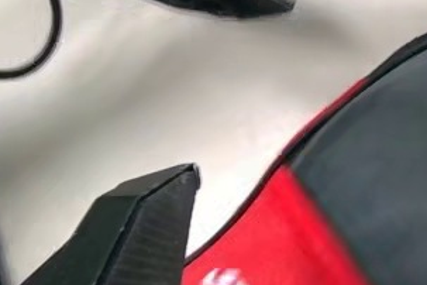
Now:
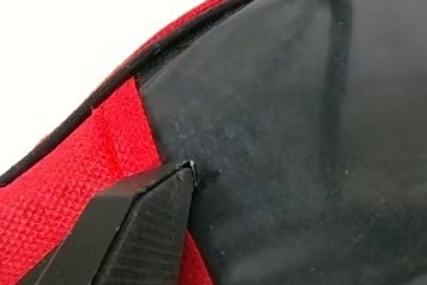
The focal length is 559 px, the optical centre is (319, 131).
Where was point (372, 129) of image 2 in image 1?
[407, 191]
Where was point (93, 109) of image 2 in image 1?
[257, 193]
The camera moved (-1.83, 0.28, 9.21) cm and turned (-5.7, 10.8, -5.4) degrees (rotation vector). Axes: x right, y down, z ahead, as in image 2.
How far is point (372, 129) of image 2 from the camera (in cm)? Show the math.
Match in image 1: (407, 191)
Lens distortion: small
With the camera's turn undone = (407, 191) rotated by (5.7, -10.8, 5.4) degrees = (297, 138)
Disparity in x = 297 - 372 = -75 px
Pixels from centre = 297 - 319 = -22 px
Depth = (focal length × move right - pixels from centre × move ahead) / disparity = (559 × (-1.83) - (-22) × 9.21) / (-75) = (-1022.97 - (-202.62)) / (-75) = -820.35 / (-75) = 10.9 cm
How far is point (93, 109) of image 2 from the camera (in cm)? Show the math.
Match in image 1: (257, 193)
Lens distortion: small
With the camera's turn undone = (257, 193) rotated by (5.7, -10.8, 5.4) degrees = (144, 127)
Disparity in x = 144 - 93 = 51 px
Pixels from centre = 144 - 319 = -175 px
Depth = (focal length × move right - pixels from centre × move ahead) / disparity = (559 × (-1.83) - (-175) × 9.21) / 51 = (-1022.97 - (-1611.75)) / 51 = 588.78 / 51 = 11.5 cm
